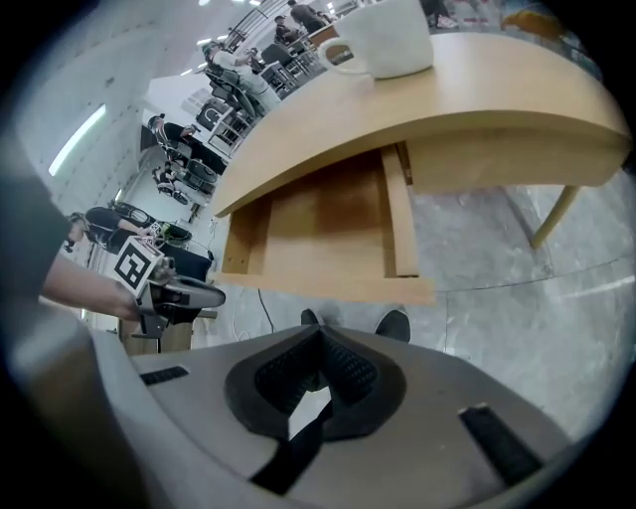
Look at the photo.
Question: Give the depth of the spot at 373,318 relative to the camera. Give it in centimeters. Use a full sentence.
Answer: In this image, the depth of the spot at 373,318 is roughly 47 cm.

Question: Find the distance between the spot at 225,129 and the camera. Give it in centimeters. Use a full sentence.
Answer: In this image, the depth of the spot at 225,129 is roughly 218 cm.

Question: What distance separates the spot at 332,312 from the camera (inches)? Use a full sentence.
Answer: Measured from the camera, the spot at 332,312 is 22 in away.

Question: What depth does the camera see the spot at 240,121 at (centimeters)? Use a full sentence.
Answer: In this image, the depth of the spot at 240,121 is roughly 235 cm.

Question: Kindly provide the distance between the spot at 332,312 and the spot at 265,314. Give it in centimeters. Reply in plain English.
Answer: Straight-line distance, the spot at 332,312 to the spot at 265,314: 46 cm.

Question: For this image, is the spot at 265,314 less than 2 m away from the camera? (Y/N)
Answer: Y

